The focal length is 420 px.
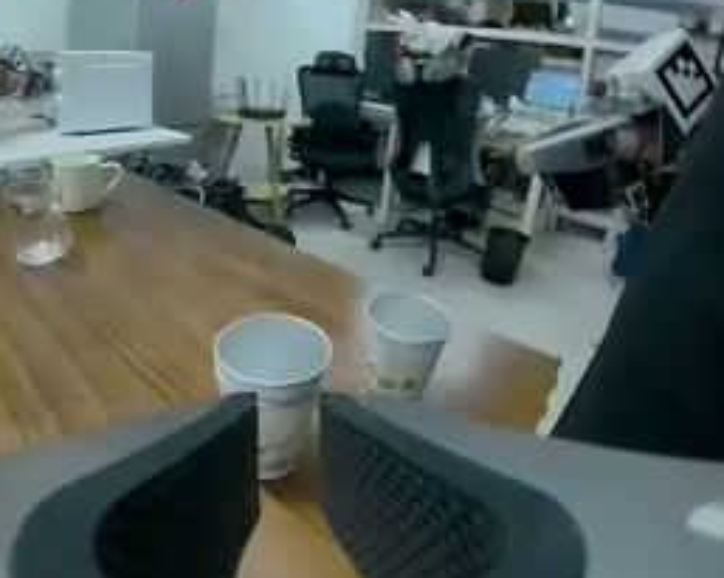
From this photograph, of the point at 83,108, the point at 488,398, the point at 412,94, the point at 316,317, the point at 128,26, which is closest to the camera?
the point at 488,398

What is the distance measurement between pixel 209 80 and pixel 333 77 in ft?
3.896

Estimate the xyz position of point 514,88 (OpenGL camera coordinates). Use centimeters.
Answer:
(108.9, 131.4, -265.7)

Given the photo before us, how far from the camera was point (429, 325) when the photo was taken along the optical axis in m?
0.385

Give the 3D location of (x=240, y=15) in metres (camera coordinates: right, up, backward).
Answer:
(-0.705, 1.652, -2.133)

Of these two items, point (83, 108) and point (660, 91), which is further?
point (83, 108)

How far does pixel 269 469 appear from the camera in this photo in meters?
0.292

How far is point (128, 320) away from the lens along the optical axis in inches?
16.44

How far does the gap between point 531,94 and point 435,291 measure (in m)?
1.476

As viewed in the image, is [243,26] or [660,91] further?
[243,26]

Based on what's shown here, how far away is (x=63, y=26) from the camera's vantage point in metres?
1.421

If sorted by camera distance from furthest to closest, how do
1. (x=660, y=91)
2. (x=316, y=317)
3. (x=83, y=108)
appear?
(x=83, y=108), (x=316, y=317), (x=660, y=91)

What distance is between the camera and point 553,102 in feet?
7.817

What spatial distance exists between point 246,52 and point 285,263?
7.591 feet

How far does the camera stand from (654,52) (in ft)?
0.982

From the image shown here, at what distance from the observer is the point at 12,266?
1.462ft

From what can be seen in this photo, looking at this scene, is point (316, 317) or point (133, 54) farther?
point (133, 54)

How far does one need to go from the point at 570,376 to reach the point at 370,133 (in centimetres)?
208.6

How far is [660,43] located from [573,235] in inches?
119.65

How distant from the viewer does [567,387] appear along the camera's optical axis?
1644mm

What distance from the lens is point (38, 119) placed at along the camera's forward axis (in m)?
1.141

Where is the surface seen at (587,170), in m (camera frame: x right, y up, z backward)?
(0.207, 0.098, -0.360)

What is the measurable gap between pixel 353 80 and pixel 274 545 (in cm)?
300.8
